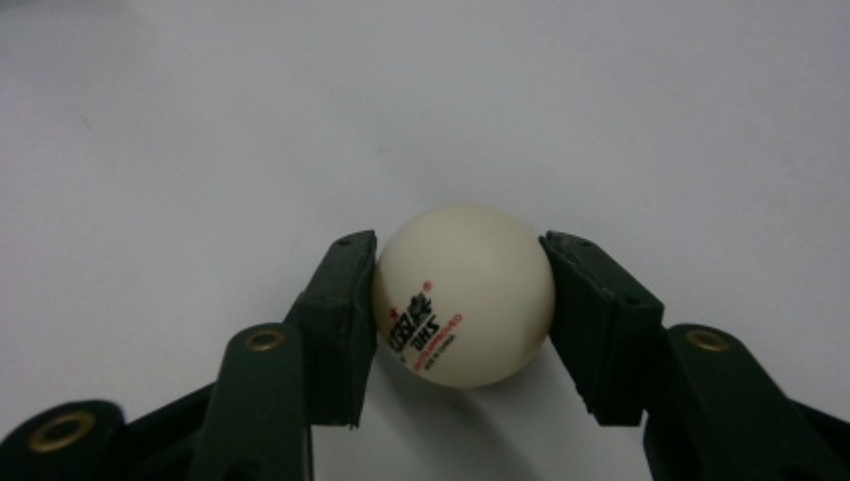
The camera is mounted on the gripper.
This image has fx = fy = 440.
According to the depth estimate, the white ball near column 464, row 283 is 0.075 metres from the camera.
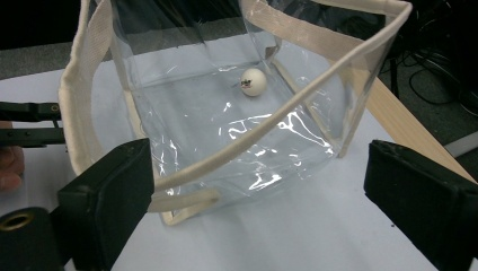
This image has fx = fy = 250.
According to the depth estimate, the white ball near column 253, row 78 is 0.374 metres from the camera.
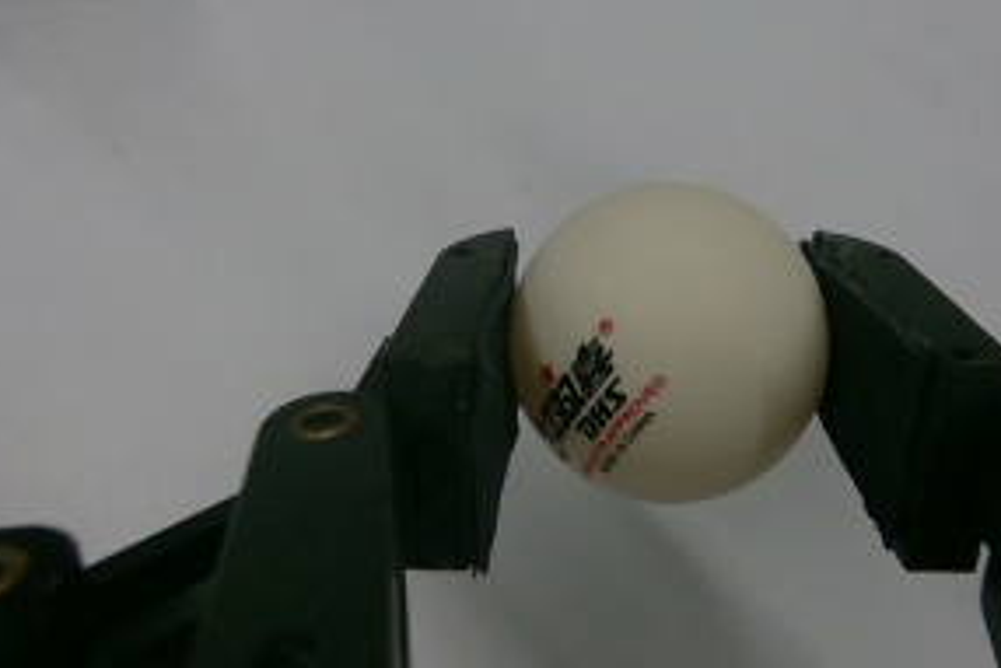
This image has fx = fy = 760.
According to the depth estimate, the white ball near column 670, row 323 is 0.073 metres from the camera.
